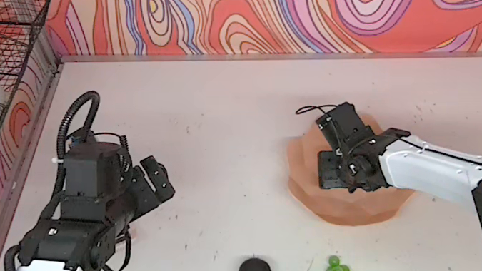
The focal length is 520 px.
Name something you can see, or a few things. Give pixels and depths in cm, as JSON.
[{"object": "pink faceted fruit bowl", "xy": [341, 205], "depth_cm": 99.1}]
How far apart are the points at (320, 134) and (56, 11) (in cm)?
65.2
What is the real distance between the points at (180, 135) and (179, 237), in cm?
23.5
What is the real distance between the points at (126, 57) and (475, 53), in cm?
85.5
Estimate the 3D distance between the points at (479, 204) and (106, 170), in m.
0.422
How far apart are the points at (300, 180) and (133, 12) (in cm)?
54.6
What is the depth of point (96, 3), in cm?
115.4
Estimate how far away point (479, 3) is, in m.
1.179
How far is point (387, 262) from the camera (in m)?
0.917
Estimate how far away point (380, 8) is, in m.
1.188
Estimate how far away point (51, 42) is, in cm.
122.3
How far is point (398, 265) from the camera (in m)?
0.917
